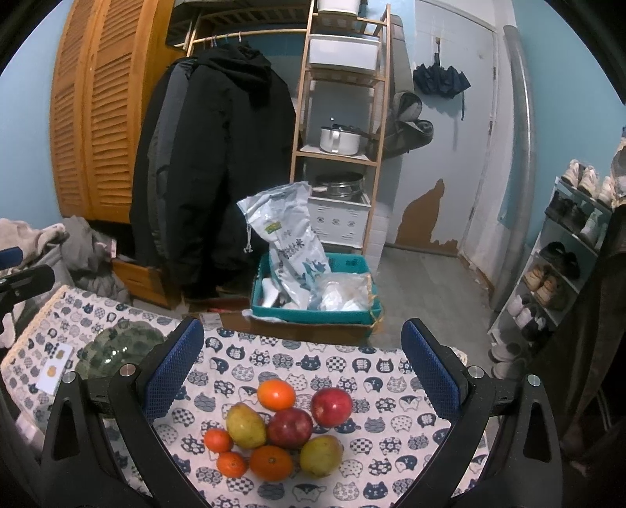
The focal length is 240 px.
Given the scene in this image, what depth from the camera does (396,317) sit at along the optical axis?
1.129m

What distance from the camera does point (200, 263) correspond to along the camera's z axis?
733 millimetres

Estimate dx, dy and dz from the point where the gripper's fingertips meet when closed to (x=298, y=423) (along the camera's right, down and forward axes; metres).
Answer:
(-0.008, 0.221, 0.170)

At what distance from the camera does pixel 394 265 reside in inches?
61.12

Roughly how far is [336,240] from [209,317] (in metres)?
0.540

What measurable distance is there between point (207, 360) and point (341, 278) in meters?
0.406

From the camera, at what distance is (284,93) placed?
834mm

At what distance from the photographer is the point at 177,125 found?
54.5cm

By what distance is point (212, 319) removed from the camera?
0.815m

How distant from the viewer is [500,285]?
1.101 meters

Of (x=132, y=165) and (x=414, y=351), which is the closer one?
(x=414, y=351)

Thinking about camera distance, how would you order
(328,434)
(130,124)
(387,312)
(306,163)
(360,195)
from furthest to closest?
1. (387,312)
2. (306,163)
3. (360,195)
4. (130,124)
5. (328,434)

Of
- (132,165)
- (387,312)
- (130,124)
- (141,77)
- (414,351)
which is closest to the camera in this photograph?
(414,351)

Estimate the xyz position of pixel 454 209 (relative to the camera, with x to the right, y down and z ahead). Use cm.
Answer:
(114.3, -32.8, 153.6)

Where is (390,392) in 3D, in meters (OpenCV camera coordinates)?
(0.175, 0.278, 0.400)

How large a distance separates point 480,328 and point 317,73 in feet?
4.814

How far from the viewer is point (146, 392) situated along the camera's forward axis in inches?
2.23

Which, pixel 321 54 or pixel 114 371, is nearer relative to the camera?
pixel 114 371

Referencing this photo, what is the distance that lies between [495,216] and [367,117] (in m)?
1.203

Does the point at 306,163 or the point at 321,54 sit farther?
the point at 306,163

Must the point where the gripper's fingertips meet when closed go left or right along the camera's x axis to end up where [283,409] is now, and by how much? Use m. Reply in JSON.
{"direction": "left", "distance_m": 0.031}

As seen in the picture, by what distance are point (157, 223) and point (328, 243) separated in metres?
0.592

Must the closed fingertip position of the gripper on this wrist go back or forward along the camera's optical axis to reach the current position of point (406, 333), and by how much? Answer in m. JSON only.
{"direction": "back", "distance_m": 0.027}

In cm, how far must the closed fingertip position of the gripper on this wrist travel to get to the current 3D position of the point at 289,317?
50.6

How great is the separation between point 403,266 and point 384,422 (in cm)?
132.6

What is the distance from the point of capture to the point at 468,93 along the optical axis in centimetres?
108.9

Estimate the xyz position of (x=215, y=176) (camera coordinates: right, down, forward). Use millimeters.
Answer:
(-240, -213, 615)
